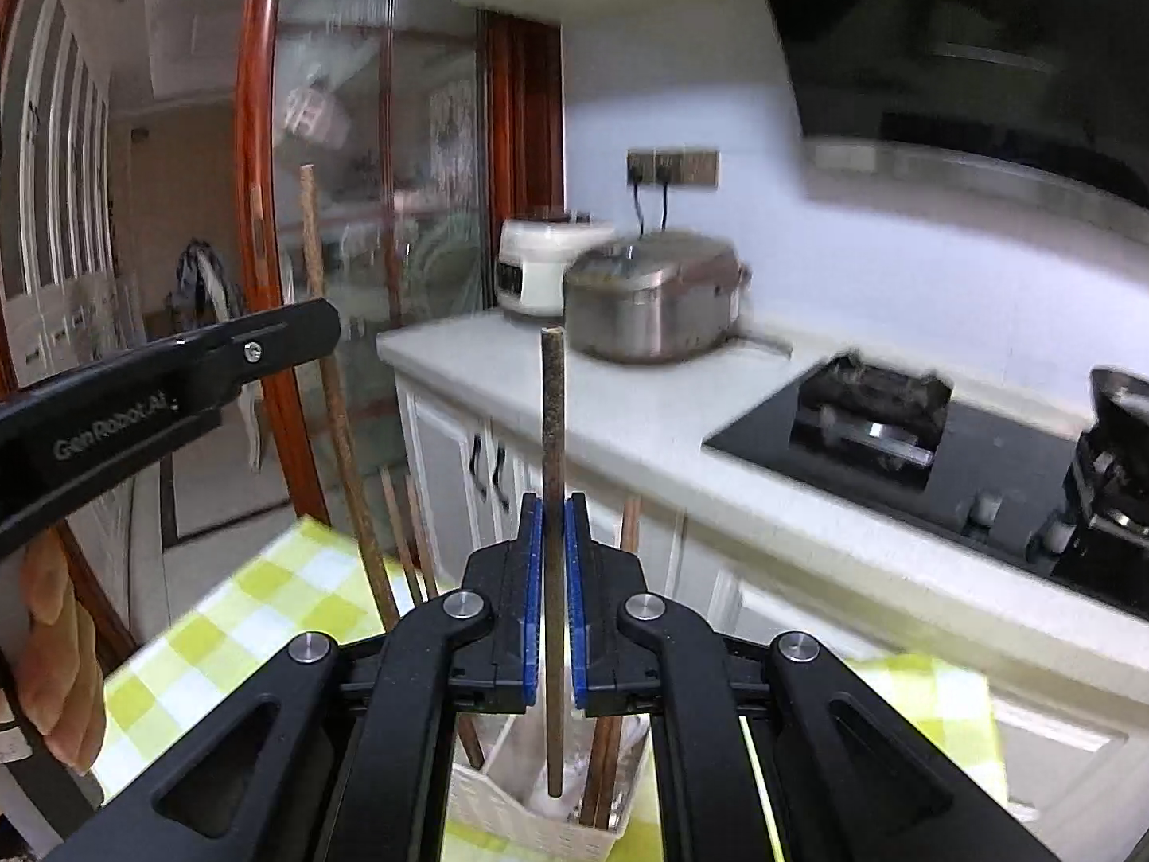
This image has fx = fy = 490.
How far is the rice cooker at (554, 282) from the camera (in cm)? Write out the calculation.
Real size ≈ 20.6 cm
Edges: (553, 317), (556, 222)
Size in pixels = √((556 - 553)² + (317 - 222)²) = 95 px
Depth = focal length · real size / size in pixels = 490 · 20.6 / 95 = 106.3 cm
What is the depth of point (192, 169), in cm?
361.2
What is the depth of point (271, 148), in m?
0.858
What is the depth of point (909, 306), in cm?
73.7
